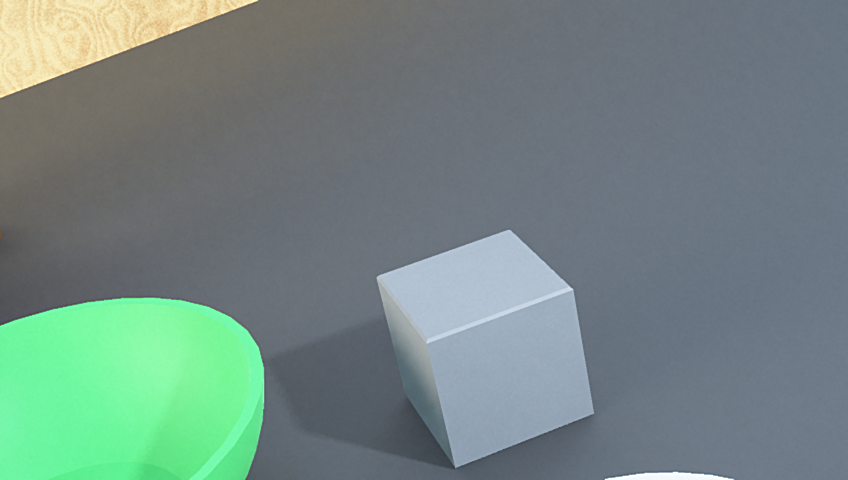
Taking 0.6 m as the threshold, is the block at (487,346) beyond it from the camera? -> No
Tell me the distance from the viewpoint to pixel (120,62). [meters] Reply in plain English. -> It's about 0.689 m away.
Measure how far pixel (88,435) and pixel (812,459) are from each other. [meters] Reply in plain English. -> Around 0.191 m.
What depth would a depth sensor at the camera report for pixel (550,319)? [meters] Reply in plain English. -> About 0.322 m from the camera.
Please tell me the depth of pixel (88,435) as seen from the camera. [meters] Reply in plain English. -> The depth is 0.360 m.
What's farther from the viewpoint: pixel (75,293) or pixel (812,459)? Reply in plain English. -> That would be pixel (75,293).
How far away from the viewer does pixel (521,389) sit? [meters] Reply in plain English. -> It's about 0.328 m away.
